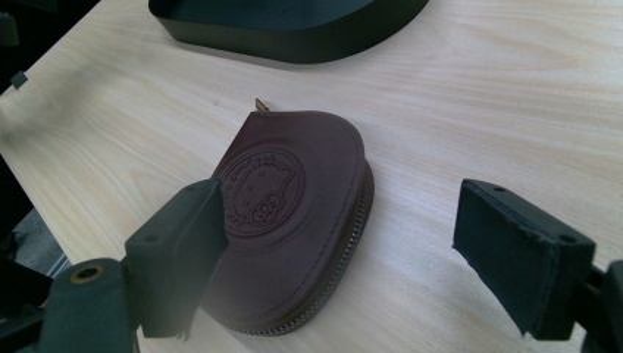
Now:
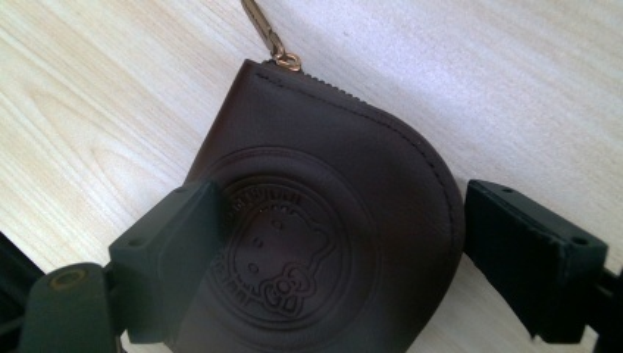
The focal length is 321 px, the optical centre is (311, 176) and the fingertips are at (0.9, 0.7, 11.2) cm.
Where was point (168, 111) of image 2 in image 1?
[208, 164]
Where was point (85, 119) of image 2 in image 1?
[160, 181]
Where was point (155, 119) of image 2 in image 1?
[200, 171]
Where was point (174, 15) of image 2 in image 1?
[221, 121]
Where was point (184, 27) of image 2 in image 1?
[227, 125]
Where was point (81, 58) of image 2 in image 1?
[168, 151]
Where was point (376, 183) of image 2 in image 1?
[316, 138]
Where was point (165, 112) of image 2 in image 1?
[206, 165]
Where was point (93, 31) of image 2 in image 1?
[177, 137]
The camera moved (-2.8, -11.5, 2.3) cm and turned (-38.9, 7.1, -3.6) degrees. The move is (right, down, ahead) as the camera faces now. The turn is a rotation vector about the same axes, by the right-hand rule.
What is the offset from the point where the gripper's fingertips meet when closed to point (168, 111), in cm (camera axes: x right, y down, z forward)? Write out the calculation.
Match in image 1: (208, 164)
Lens distortion: small
With the camera's turn undone = (208, 164) rotated by (38.9, -7.1, 3.6) degrees = (125, -127)
Disparity in y = -127 - 111 = -238 px
Pixels from centre = -127 - 176 = -303 px
Depth = (focal length * move down - pixels from centre * move ahead) / disparity = (321 * (-11.5) - (-303) * 2.3) / (-238) = (-3691.5 - (-696.9)) / (-238) = -2994.6 / (-238) = 12.6 cm
Right of the camera = (x - centre x) * depth / focal length = (168 - 311) * 12.6 / 321 = -5.6 cm
Down from the camera = (y - centre y) * depth / focal length = (111 - 176) * 12.6 / 321 = -2.6 cm
From the fingertips = (right, down, depth) - fingertips = (-5.6, -2.6, 12.6) - (0.9, 0.7, 11.2) = (-6.5, -3.3, 1.4) cm
Is that point where the fingertips would close? no
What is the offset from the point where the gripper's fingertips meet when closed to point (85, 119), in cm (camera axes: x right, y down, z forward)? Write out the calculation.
Match in image 1: (160, 181)
Lens distortion: small
With the camera's turn undone = (160, 181) rotated by (38.9, -7.1, 3.6) degrees = (60, -104)
Disparity in y = -104 - 119 = -223 px
Pixels from centre = -104 - 176 = -280 px
Depth = (focal length * move down - pixels from centre * move ahead) / disparity = (321 * (-11.5) - (-280) * 2.3) / (-223) = (-3691.5 - (-644)) / (-223) = -3047.5 / (-223) = 13.7 cm
Right of the camera = (x - centre x) * depth / focal length = (85 - 311) * 13.7 / 321 = -9.6 cm
Down from the camera = (y - centre y) * depth / focal length = (119 - 176) * 13.7 / 321 = -2.4 cm
From the fingertips = (right, down, depth) - fingertips = (-9.6, -2.4, 13.7) - (0.9, 0.7, 11.2) = (-10.5, -3.1, 2.5) cm
Is that point where the fingertips would close? no
